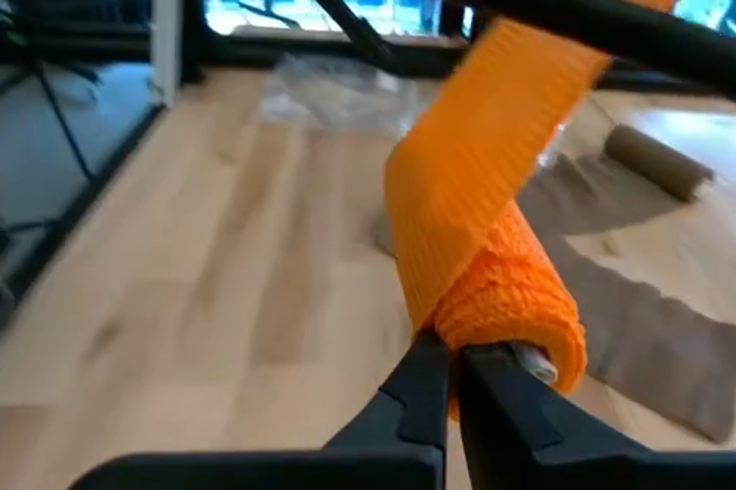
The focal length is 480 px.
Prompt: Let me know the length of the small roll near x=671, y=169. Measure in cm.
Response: Roughly 9.6 centimeters.

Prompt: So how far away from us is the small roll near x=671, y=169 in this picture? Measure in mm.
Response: Roughly 427 millimeters.

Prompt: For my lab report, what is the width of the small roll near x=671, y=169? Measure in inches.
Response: Roughly 1.3 inches.

